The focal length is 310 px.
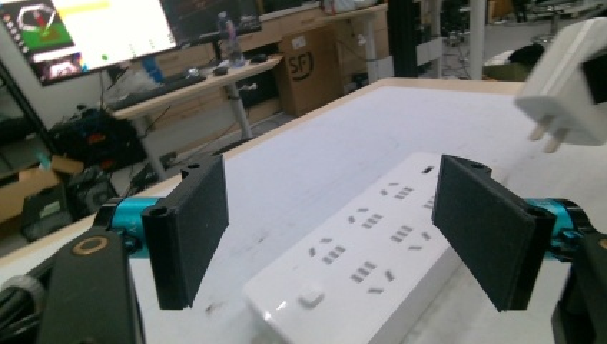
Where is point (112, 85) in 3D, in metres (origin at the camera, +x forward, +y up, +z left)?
(1.473, 0.414, 0.914)

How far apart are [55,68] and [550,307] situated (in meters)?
1.74

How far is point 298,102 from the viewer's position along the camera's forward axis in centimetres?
268.9

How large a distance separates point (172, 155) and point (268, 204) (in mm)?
2355

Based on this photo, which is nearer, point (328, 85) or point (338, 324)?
point (338, 324)

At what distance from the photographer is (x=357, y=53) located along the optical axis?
113.23 inches

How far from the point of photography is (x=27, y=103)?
2.29 meters

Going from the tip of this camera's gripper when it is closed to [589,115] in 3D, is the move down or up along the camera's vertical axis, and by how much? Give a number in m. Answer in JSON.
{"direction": "up", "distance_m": 0.036}

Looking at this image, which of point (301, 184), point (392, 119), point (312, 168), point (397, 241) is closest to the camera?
point (397, 241)

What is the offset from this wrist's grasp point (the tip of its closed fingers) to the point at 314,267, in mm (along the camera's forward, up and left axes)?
(90, -55, 3)

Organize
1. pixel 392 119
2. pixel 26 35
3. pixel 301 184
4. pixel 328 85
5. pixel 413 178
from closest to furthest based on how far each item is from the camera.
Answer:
pixel 413 178, pixel 301 184, pixel 392 119, pixel 26 35, pixel 328 85

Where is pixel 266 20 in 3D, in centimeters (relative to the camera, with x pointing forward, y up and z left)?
(256.4, 125.1, 30.5)

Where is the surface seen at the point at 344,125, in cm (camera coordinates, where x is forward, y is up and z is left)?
(48.9, 7.3, -6.3)

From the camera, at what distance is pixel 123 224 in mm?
78

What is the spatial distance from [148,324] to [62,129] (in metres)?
2.67

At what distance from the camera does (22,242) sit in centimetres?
181.1

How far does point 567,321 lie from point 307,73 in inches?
106.99

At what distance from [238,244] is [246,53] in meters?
2.56

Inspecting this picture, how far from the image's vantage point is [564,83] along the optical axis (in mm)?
150

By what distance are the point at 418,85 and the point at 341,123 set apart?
0.20m

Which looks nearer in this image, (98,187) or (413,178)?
(413,178)

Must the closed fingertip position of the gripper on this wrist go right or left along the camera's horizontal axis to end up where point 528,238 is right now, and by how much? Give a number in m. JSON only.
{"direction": "right", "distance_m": 0.040}

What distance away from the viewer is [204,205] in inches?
3.44

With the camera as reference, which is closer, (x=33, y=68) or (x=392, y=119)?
(x=392, y=119)

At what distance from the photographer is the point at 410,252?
0.20 metres

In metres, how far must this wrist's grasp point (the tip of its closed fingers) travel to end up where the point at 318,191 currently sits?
0.23

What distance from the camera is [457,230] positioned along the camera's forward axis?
0.318 ft
